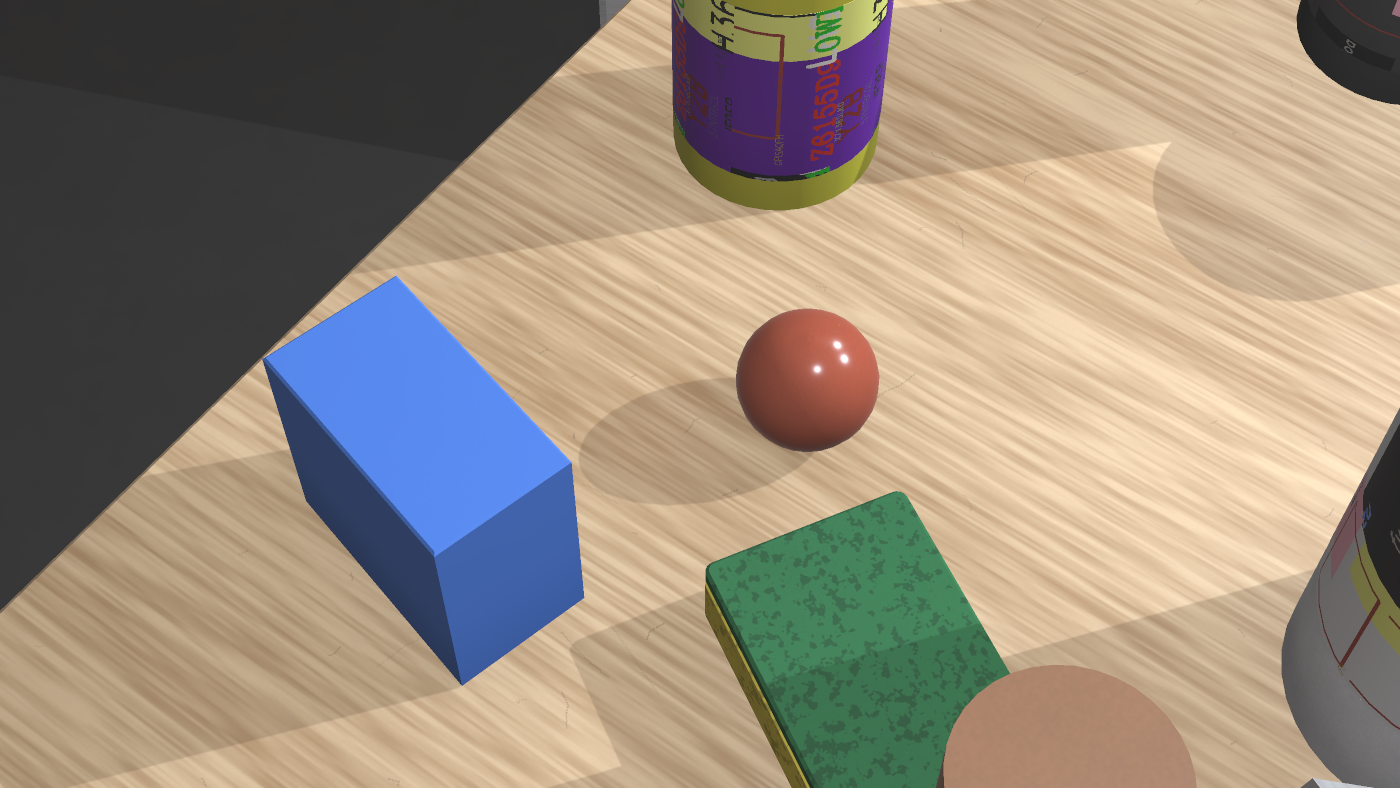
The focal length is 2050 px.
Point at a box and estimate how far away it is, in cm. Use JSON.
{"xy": [430, 477], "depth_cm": 52.8}
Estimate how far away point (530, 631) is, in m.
0.584
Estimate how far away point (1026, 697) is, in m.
0.248
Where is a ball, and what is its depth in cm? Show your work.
Pixel: (807, 380)
Edges: (807, 308), (807, 451)
Apparent size = 451 - 308 = 143 px
Physical size ~ 4.2 cm
Distance = focal length * physical size / apparent size = 2050 * 4.2 / 143 = 60.2 cm
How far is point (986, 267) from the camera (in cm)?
66.2
